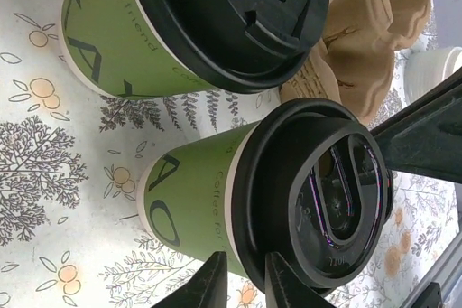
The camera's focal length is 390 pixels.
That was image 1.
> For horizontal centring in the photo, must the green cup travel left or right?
Right
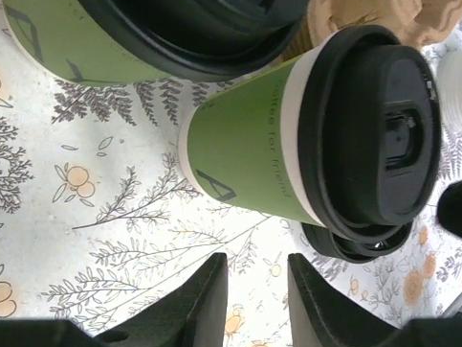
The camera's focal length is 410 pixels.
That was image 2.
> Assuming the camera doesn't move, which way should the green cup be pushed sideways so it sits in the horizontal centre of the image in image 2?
Right
